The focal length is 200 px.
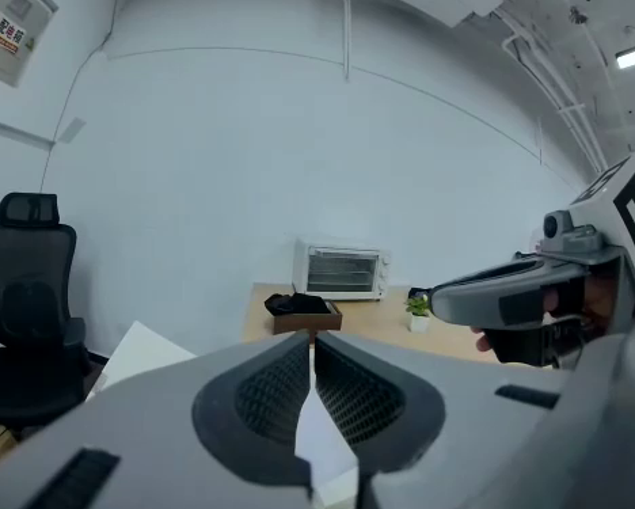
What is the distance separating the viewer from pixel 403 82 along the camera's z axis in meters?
1.063

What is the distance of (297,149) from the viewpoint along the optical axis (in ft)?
3.290

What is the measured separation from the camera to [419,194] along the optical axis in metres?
1.227

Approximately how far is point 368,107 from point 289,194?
0.737 m

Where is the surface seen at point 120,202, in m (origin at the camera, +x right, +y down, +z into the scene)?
(-1.077, -0.256, 0.814)

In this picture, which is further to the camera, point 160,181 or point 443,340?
point 160,181

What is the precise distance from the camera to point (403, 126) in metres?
1.120

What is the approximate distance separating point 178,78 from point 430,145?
165.4 cm

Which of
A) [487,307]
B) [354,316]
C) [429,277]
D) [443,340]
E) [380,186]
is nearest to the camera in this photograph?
[487,307]

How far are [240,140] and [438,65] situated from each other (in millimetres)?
1663

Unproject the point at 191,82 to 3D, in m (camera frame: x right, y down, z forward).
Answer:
(-0.698, -0.951, 0.784)

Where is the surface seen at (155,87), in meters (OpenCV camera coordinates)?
(-0.922, -0.932, 0.732)

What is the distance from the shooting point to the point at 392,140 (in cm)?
111.8

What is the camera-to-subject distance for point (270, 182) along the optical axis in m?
1.003

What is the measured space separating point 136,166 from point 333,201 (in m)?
1.116

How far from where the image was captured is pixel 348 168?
108.6 cm

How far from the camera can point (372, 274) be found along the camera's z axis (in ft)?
3.064

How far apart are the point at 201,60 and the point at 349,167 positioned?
1.098m

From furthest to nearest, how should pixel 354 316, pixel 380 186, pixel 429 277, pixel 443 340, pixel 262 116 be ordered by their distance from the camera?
pixel 429 277 > pixel 380 186 > pixel 262 116 > pixel 354 316 > pixel 443 340

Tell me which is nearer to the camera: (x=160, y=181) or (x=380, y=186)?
(x=160, y=181)

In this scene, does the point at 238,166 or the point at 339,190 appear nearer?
the point at 238,166

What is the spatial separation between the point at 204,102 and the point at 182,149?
294mm

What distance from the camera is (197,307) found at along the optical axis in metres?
1.025
